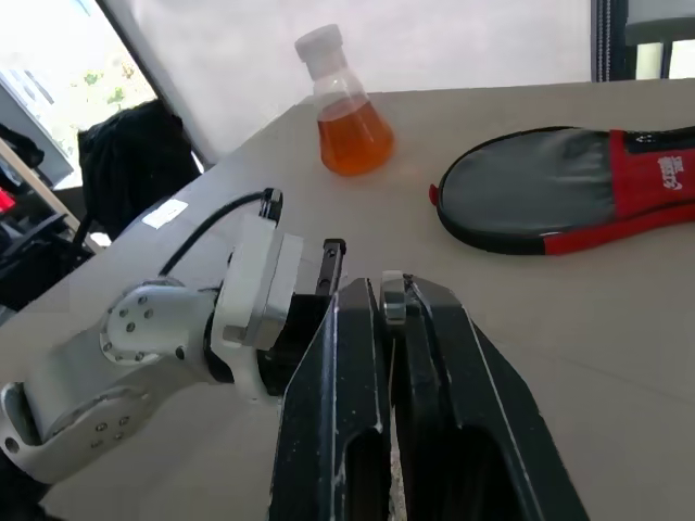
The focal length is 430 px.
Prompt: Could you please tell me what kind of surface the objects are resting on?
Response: They are resting on a plain, light greyish-beige tabletop.

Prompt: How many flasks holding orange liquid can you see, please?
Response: One flask

Prompt: What's the range from the camera to point [540, 217]?
Response: 37.0 centimeters.

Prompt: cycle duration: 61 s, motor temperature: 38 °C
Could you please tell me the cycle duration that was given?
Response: The cycle duration given is 61 s.

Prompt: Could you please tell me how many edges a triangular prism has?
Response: Nine edges

Prompt: closer to camera: point [231, 317] or point [378, 136]?
Response: Point [231, 317].

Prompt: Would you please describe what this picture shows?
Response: A dark gripper reaches over a pale table with a white robot arm on the left, a flask of orange liquid at the back, and a red, black and grey case on the right.

Prompt: Report the depth value at the spot at pixel [391, 299].
Response: 7.8 centimeters.

